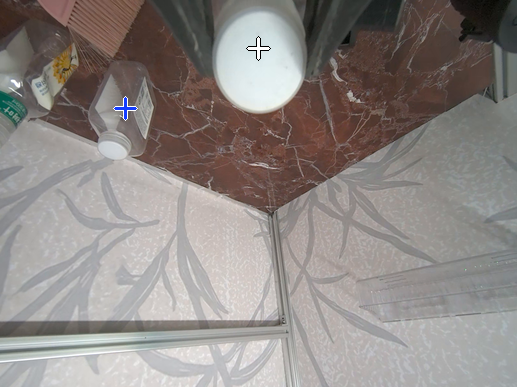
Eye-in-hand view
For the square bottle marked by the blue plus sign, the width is 97mm.
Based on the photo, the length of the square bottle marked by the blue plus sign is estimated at 168mm.
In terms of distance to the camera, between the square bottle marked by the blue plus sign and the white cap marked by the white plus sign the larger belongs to the square bottle.
